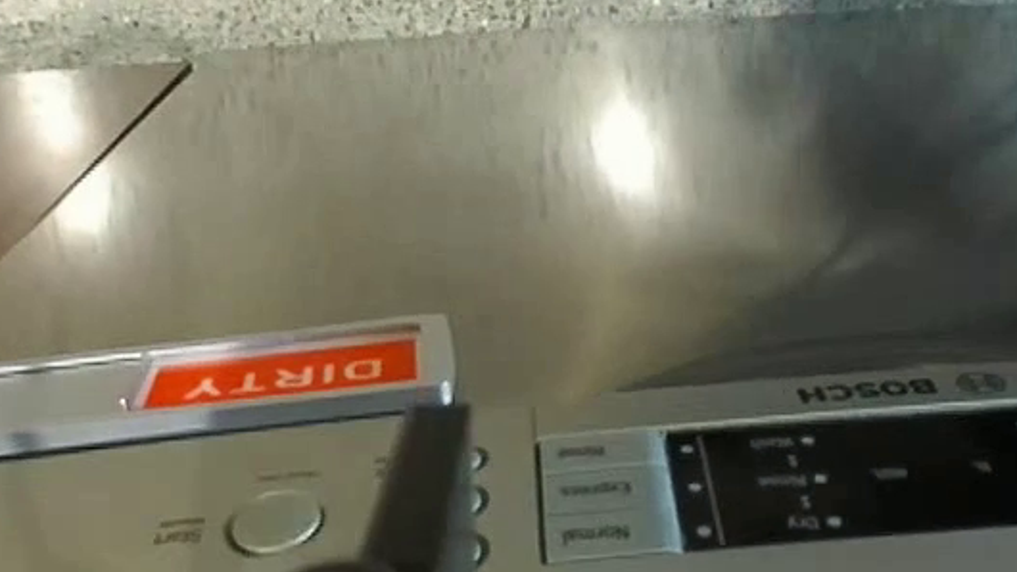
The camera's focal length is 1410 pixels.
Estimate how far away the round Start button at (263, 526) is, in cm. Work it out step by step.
True size ~ 2.2 cm
Endpoints: (227, 540), (321, 505)
Size in pixels = sqrt((321 - 227)**2 + (540 - 505)**2) = 100 px
Depth = focal length * true size / size in pixels = 1410 * 2.2 / 100 = 31.0 cm
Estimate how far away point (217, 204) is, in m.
0.60
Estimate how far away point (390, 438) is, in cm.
34.4
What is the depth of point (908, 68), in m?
0.80
